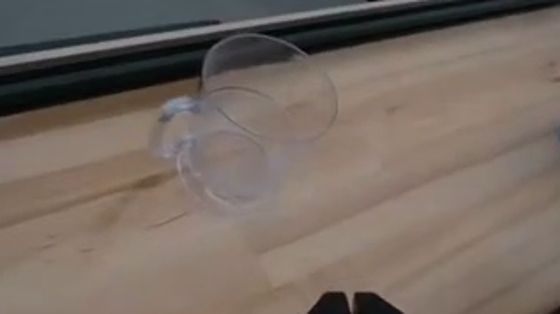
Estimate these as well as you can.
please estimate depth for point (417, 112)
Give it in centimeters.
46

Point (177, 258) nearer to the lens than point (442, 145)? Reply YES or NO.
YES

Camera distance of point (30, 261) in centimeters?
29

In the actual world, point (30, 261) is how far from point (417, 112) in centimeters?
30

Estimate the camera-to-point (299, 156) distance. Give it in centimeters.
39

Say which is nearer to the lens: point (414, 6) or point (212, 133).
point (212, 133)

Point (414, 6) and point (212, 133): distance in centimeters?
25

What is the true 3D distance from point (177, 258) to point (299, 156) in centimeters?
11

